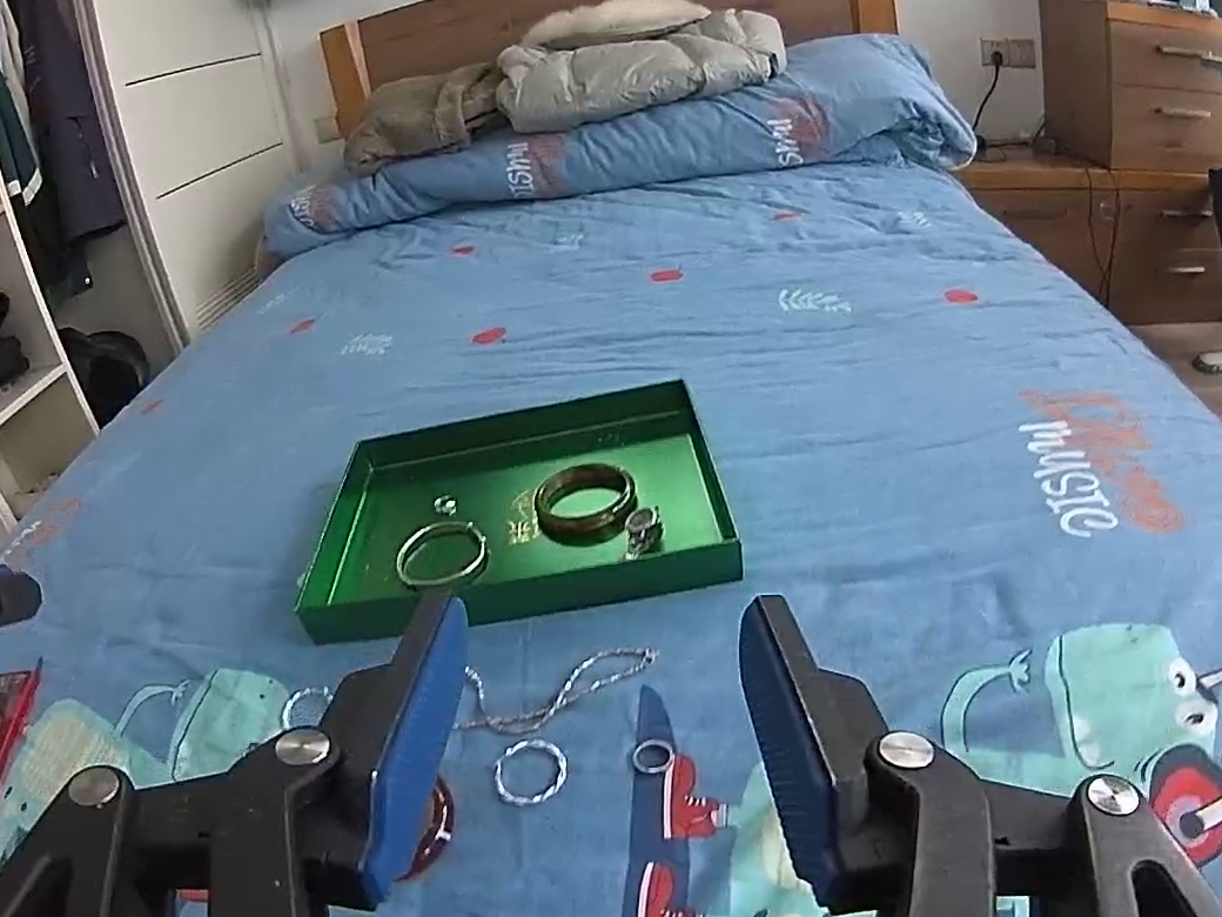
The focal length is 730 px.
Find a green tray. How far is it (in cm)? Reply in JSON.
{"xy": [711, 560], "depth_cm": 44.2}
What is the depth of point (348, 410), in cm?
76.6
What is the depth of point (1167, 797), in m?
0.240
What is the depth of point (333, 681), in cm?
43.3
